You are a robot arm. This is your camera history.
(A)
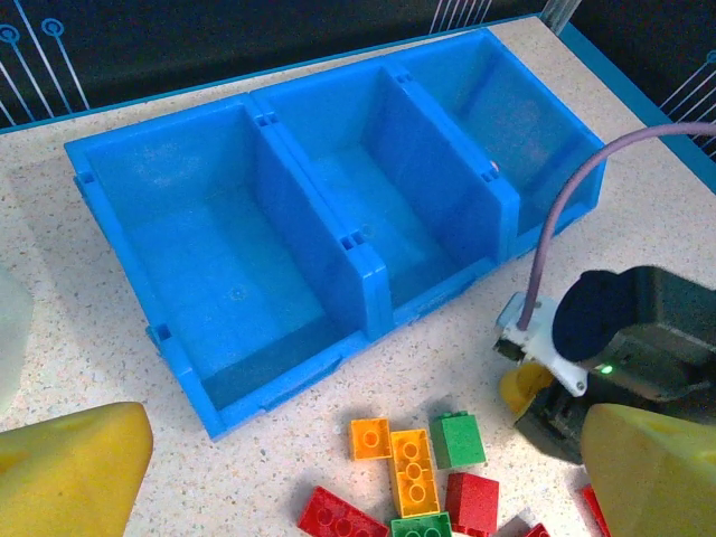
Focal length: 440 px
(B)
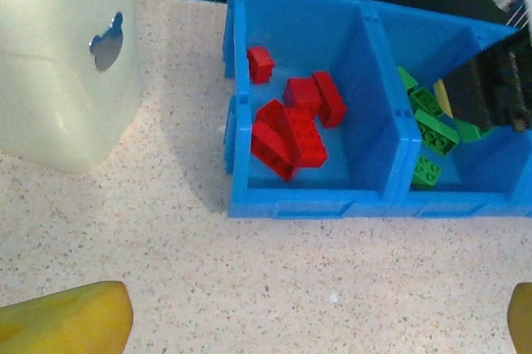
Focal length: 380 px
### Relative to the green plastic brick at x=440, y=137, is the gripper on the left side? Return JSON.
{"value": true}

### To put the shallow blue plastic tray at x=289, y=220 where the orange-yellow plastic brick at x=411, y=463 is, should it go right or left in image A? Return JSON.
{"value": "right"}

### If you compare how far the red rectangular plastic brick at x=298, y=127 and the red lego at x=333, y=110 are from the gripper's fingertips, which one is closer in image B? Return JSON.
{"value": "red rectangular plastic brick"}

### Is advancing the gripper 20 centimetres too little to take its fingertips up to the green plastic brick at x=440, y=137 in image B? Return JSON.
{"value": true}

